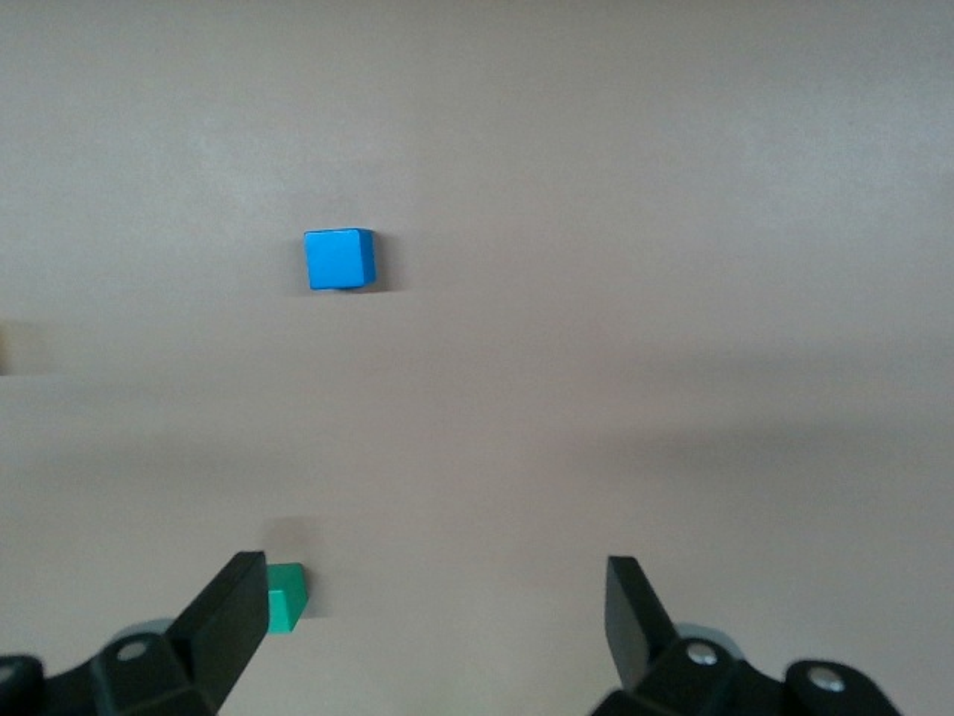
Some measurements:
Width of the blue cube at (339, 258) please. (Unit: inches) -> 2.4 inches
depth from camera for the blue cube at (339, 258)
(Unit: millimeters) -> 490 millimeters
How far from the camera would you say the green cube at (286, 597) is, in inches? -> 22.5 inches
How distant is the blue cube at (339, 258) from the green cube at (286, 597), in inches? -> 13.4 inches
